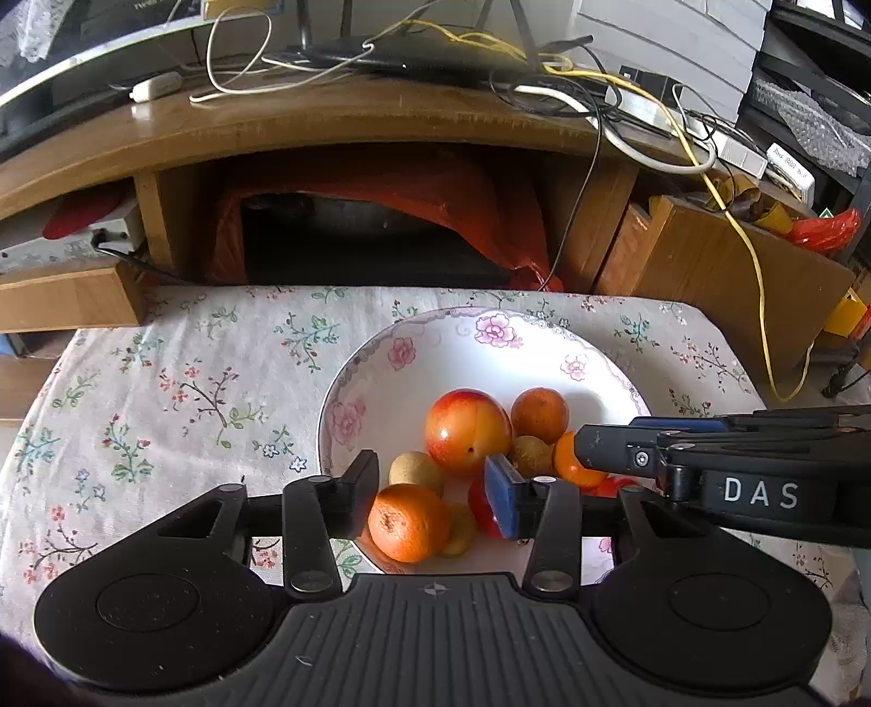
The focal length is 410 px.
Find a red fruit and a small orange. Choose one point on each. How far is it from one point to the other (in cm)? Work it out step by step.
Red fruit: at (467, 426), depth: about 18.9 cm
Small orange: at (409, 521), depth: about 15.1 cm
Offset in the image plane: about 4.1 cm
Depth offset = 18.9 - 15.1 = 3.8 cm
Distance = sqrt(offset in the image plane^2 + depth offset^2) = sqrt(4.1^2 + 3.8^2) = 5.6 cm
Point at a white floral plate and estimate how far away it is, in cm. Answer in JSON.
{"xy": [379, 398], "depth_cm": 22.6}
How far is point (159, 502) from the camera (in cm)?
17.6
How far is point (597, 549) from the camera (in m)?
0.17
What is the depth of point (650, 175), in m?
0.34
